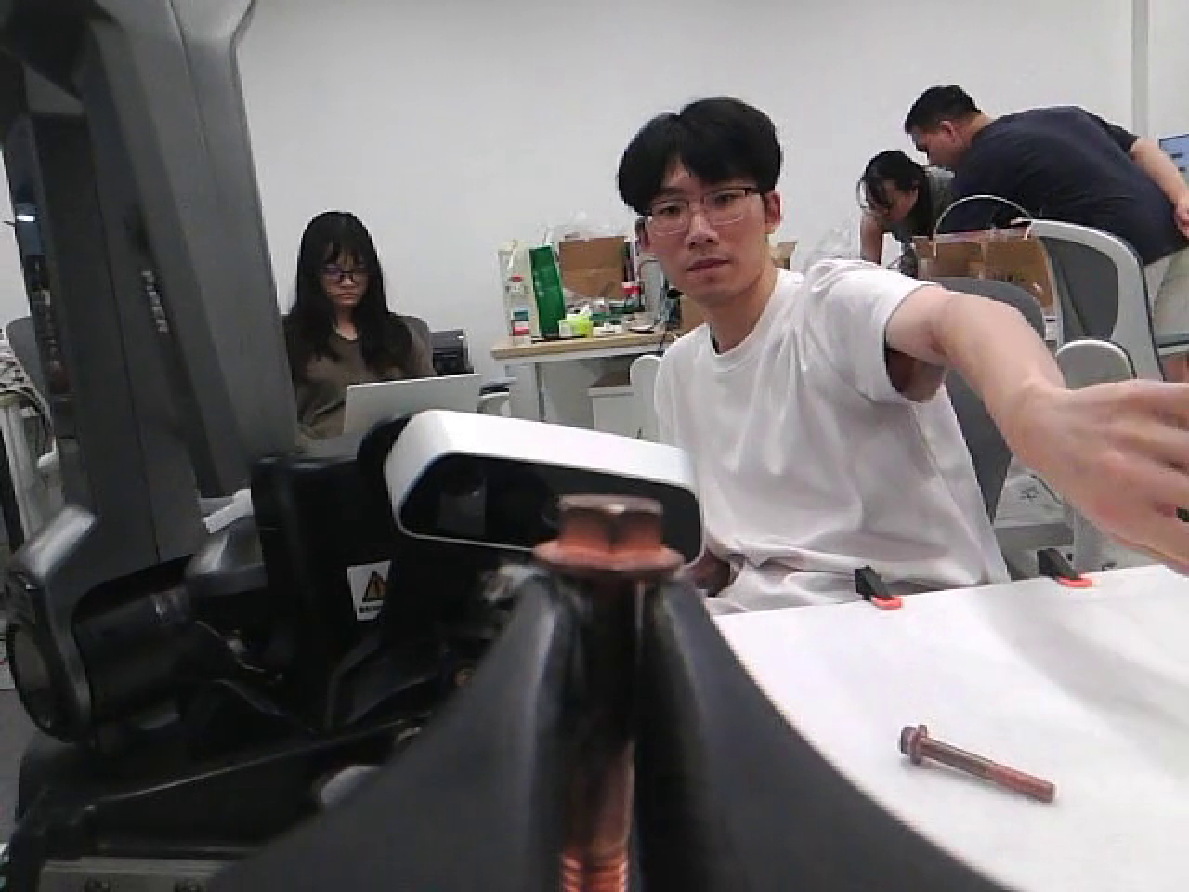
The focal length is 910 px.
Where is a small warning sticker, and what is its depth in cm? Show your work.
Pixel: (370, 591)
Endpoints: (368, 564), (368, 619)
Apparent span = 619 − 564 = 55 px
Real span ≈ 1.5 cm
Depth = focal length × real span ÷ apparent span = 910 × 1.5 ÷ 55 = 24.8 cm
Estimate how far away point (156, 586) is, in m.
0.411
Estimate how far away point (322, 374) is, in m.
2.238
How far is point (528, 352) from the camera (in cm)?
267.2
